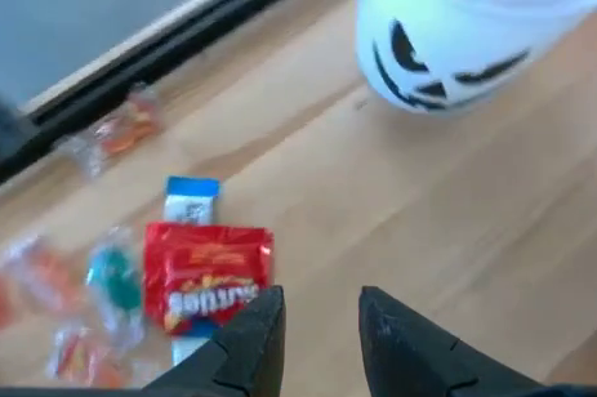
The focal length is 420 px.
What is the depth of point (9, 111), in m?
0.277
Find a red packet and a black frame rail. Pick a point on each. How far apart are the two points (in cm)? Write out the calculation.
Red packet: pixel (209, 262), depth ~ 25.7 cm
Black frame rail: pixel (19, 143), depth ~ 27.0 cm
Offset across the image ~ 14.8 cm
Depth offset = 27.0 - 25.7 = 1.3 cm
Straight-line distance = sqrt(offset across the image**2 + depth offset**2) = sqrt(14.8**2 + 1.3**2) = 14.9 cm
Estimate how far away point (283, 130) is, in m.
0.298
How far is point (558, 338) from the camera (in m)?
0.261
